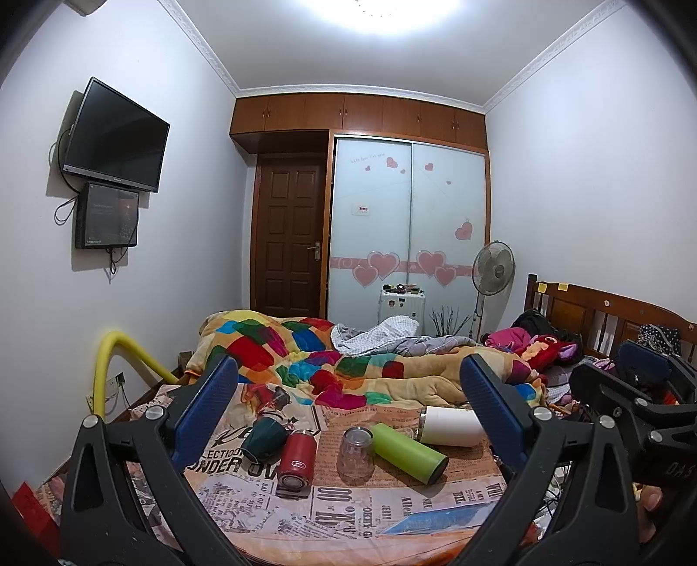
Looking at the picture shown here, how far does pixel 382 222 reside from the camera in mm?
2311

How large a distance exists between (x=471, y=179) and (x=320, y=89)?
1673 mm

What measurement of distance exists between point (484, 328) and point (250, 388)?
7.338 ft

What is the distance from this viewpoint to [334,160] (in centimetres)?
222.2

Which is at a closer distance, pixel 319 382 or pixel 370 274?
pixel 319 382

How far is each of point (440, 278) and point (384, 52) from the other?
201.3cm

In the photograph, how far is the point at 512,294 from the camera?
1.880 metres

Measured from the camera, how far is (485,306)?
7.659ft

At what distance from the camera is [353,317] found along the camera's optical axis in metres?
2.401

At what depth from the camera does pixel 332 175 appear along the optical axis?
2.237 m

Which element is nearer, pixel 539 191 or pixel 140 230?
pixel 140 230

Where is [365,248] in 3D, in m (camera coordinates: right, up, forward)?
(0.150, 0.282, 2.343)

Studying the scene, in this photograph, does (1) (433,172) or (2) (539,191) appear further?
(1) (433,172)

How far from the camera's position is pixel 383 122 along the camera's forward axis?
84.26 inches

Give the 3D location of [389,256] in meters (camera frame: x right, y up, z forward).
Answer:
(0.362, 0.219, 2.345)

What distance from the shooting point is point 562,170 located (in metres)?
1.176

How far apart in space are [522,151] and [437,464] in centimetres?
219.9

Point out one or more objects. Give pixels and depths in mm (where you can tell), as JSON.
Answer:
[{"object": "wooden headboard", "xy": [610, 314]}, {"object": "colourful patchwork quilt", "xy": [323, 357], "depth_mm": 1048}, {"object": "white bottle", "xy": [451, 426], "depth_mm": 447}, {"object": "blue card", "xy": [440, 518]}, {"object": "clear glass cup", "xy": [356, 455]}, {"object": "yellow padded rail", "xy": [114, 339]}]
